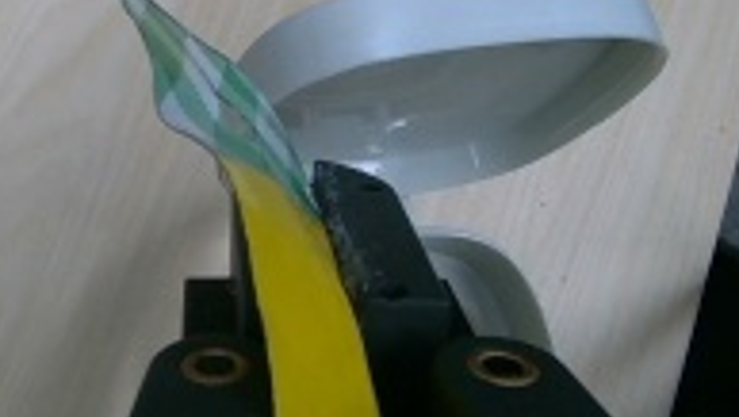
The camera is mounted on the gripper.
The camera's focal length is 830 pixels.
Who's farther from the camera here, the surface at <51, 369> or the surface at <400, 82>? Probably the surface at <51, 369>.
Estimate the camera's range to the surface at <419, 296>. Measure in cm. About 8.5 cm.
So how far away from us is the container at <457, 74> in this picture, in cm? Roughly 15.4 cm.
